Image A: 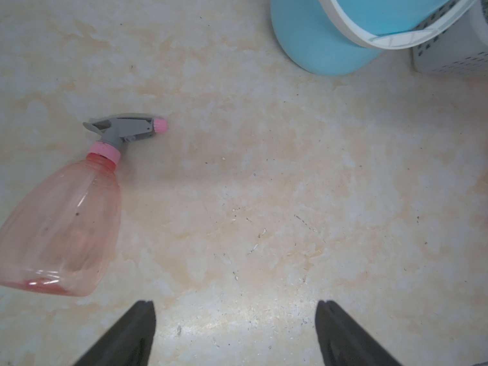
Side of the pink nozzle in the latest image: left.
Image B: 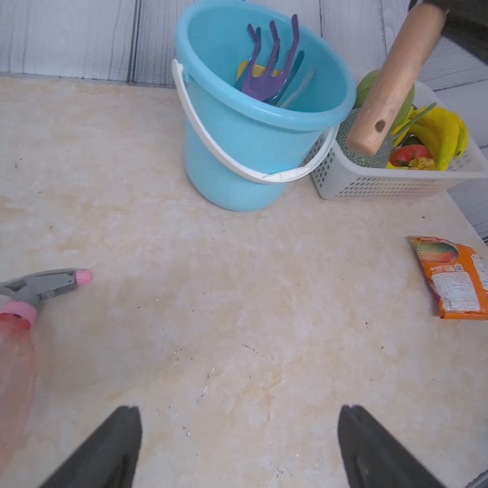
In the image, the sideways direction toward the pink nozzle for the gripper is left.
